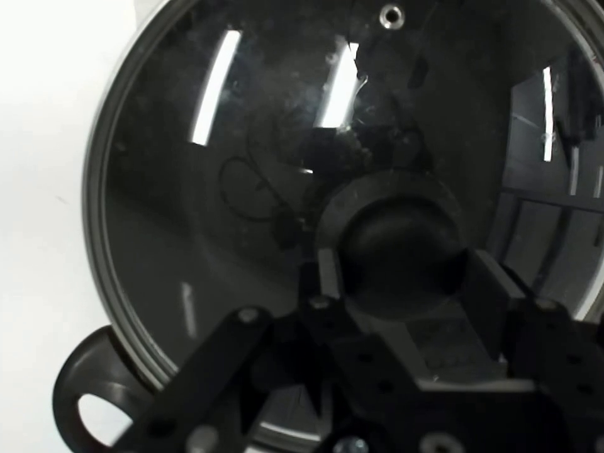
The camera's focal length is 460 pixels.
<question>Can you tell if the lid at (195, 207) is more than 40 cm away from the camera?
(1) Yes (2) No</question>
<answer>2</answer>
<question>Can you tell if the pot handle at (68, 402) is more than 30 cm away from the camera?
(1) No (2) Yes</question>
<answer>1</answer>
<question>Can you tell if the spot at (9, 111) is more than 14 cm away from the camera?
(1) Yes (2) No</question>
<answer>1</answer>
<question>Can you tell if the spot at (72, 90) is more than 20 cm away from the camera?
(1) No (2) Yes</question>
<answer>2</answer>
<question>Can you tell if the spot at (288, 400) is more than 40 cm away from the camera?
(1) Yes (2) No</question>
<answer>2</answer>
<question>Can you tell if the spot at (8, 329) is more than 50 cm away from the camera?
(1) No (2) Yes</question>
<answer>1</answer>
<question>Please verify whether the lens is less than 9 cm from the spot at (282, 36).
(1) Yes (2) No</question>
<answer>2</answer>
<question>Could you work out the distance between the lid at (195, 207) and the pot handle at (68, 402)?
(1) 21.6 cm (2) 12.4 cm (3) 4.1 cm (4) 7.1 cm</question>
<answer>2</answer>
